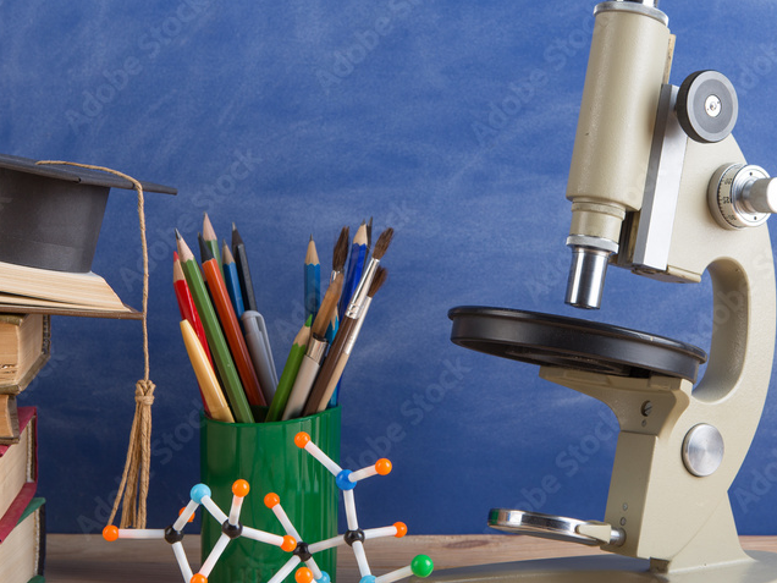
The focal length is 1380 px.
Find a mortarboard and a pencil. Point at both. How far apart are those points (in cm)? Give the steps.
Mortarboard: pixel (25, 207), depth: about 63.5 cm
Pencil: pixel (215, 335), depth: about 67.8 cm
Offset across the image: about 10.1 cm
Depth offset = 67.8 - 63.5 = 4.3 cm
Distance = sqrt(offset across the image^2 + depth offset^2) = sqrt(10.1^2 + 4.3^2) = 11.0 cm
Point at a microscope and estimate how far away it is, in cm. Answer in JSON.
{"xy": [649, 381], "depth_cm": 65.7}
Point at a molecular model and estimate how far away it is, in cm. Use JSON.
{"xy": [293, 565], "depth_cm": 64.5}
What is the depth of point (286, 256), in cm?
81.4
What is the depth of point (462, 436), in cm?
83.0
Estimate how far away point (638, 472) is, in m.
0.653
